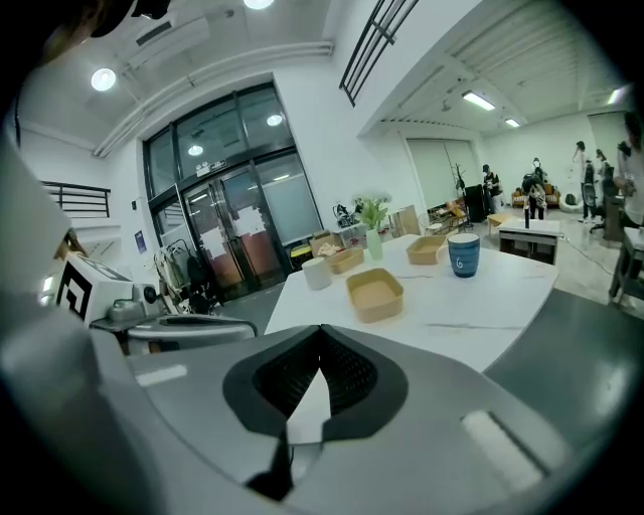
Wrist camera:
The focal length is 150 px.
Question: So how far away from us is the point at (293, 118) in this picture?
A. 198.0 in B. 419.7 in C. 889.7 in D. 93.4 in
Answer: D. 93.4 in

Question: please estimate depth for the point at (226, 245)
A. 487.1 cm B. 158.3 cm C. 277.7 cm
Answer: C. 277.7 cm

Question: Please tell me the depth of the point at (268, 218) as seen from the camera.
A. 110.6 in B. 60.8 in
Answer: A. 110.6 in

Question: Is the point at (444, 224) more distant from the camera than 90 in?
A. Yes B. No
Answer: A. Yes

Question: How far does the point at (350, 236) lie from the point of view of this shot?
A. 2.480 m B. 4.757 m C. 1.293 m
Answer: A. 2.480 m

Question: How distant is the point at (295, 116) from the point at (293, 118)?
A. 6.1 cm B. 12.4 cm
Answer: A. 6.1 cm

